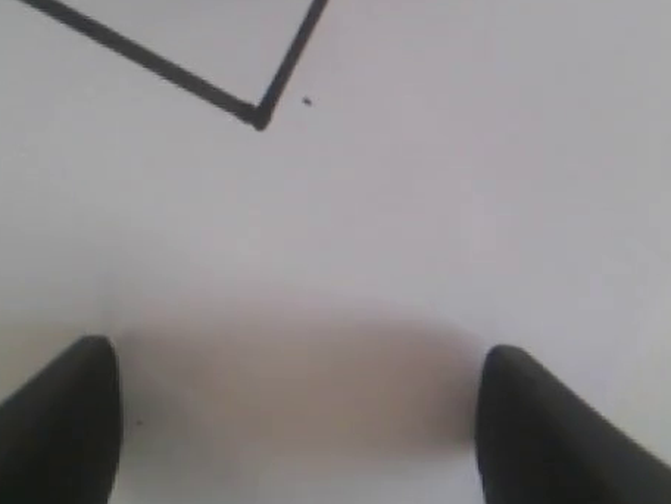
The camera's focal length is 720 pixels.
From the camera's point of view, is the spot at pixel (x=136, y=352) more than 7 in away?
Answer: No.
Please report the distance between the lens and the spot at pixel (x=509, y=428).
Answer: 4.0 in.
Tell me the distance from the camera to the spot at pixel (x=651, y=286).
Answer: 5.3 in.
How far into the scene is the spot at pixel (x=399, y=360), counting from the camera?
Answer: 5.2 in.
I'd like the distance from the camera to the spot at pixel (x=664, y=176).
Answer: 5.2 in.
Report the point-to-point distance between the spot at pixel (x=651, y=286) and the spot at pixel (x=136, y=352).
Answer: 3.7 in.
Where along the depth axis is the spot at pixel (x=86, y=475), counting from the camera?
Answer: 3.8 in.
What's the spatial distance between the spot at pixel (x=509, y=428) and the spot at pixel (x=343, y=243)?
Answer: 1.7 in.
